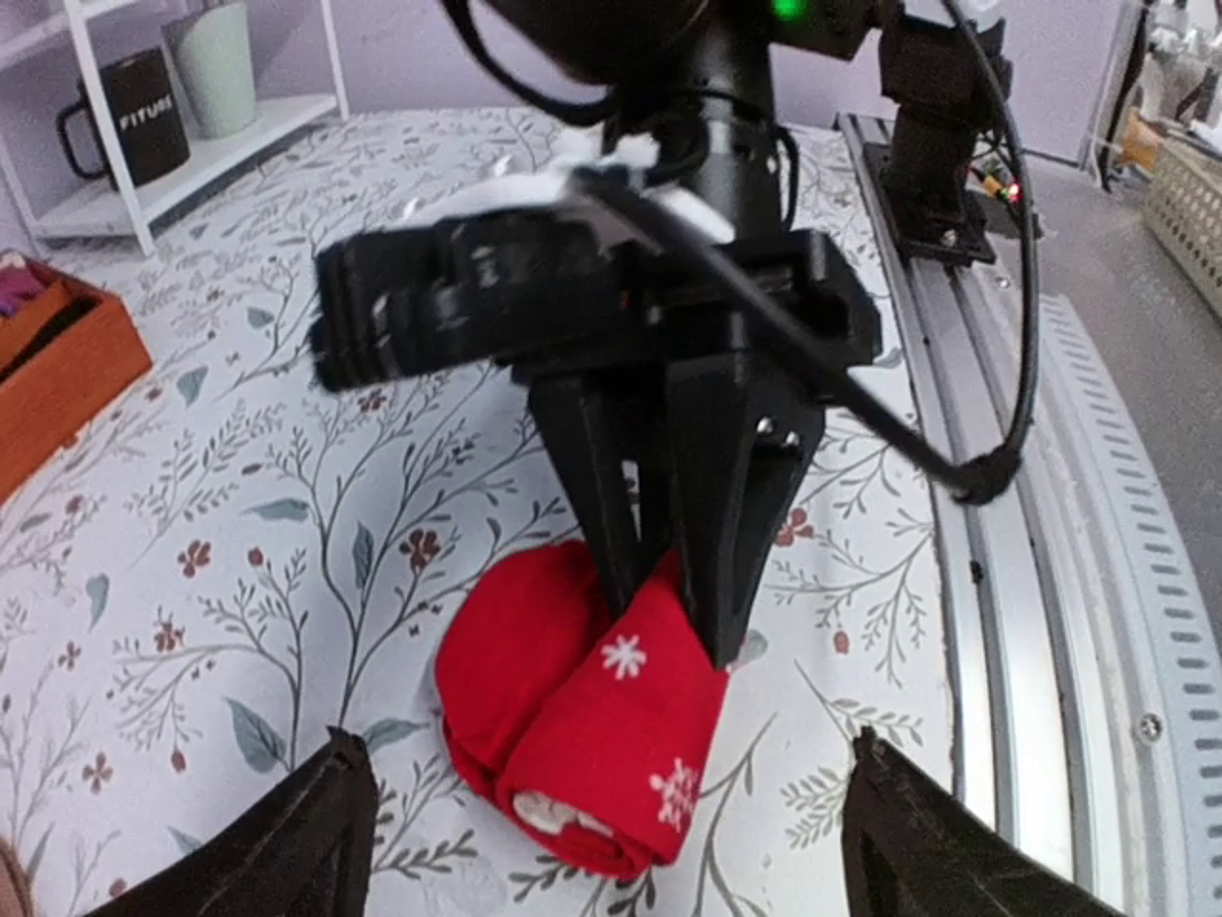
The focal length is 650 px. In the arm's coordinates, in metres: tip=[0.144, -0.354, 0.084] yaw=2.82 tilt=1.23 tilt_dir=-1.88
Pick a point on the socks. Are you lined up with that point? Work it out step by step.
Socks: pixel (583, 717)
Where the gripper would land if it went straight down: (610, 822)
Error right in the image ≈ -0.006 m
Error up in the image ≈ 0.024 m
Image right, in the arm's axes = (cos(yaw), sin(yaw)) = (cos(2.82), sin(2.82)) = (-0.949, 0.316)
Image up, in the arm's axes = (-sin(yaw), cos(yaw)) = (-0.316, -0.949)
Move = error right × image right + error up × image up = -0.006 × (-0.949, 0.316) + 0.024 × (-0.316, -0.949) = (-0.002, -0.025) m
Target = tip + move = (0.144, -0.354) + (-0.002, -0.025) = (0.142, -0.379) m
Length of the move = √((-0.002)² + (-0.025)²) = 0.025 m
Lined up (within 0.02 m)? 0.025 ≥ 0.02, so no
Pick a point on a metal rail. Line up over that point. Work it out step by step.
Metal rail: pixel (1108, 575)
Where the gripper would land if it went straight down: (610, 822)
Error right in the image ≈ 0.194 m
Error up in the image ≈ 0.076 m
Image right, in the arm's axes = (cos(yaw), sin(yaw)) = (cos(2.82), sin(2.82)) = (-0.949, 0.316)
Image up, in the arm's axes = (-sin(yaw), cos(yaw)) = (-0.316, -0.949)
Move = error right × image right + error up × image up = 0.194 × (-0.949, 0.316) + 0.076 × (-0.316, -0.949) = (-0.208, -0.011) m
Target = tip + move = (0.144, -0.354) + (-0.208, -0.011) = (-0.064, -0.365) m
Length of the move = √((-0.208)² + (-0.011)²) = 0.208 m
Lined up before moving (within 0.02 m)? 0.208 ≥ 0.02, so no
